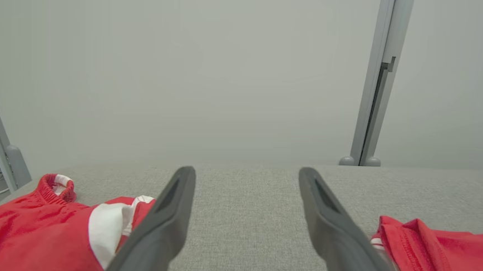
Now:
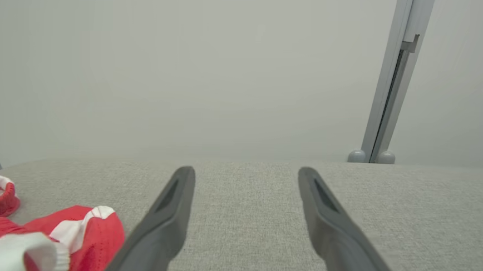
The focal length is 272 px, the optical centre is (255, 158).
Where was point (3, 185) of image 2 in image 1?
[64, 182]
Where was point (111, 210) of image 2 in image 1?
[150, 197]
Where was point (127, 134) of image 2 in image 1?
[144, 144]
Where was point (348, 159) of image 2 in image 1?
[339, 163]
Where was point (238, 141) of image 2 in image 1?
[242, 149]
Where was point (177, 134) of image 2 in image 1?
[188, 143]
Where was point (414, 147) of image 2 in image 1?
[397, 152]
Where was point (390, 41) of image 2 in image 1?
[371, 60]
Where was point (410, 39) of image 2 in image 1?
[388, 60]
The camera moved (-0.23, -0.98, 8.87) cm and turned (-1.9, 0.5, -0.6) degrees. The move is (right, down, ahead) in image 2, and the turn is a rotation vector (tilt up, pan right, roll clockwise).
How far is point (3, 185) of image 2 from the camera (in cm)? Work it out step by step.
In image 1: (64, 182)
Lens distortion: too large to triangulate
Depth: about 26.4 cm
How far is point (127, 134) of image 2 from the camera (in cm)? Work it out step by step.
In image 1: (144, 144)
Lens distortion: small
Corrected for the turn = (144, 144) rotated by (1.9, -0.5, 0.6) degrees = (141, 134)
Shift in x = 141 - 127 = 14 px
Pixels from centre = 141 - 255 = -114 px
Depth = (focal length * move right - pixels from centre * move ahead) / shift = (272 * (-0.23) - (-114) * 8.87) / 14 = (-62.56 - (-1011.18)) / 14 = 948.62 / 14 = 67.8 cm
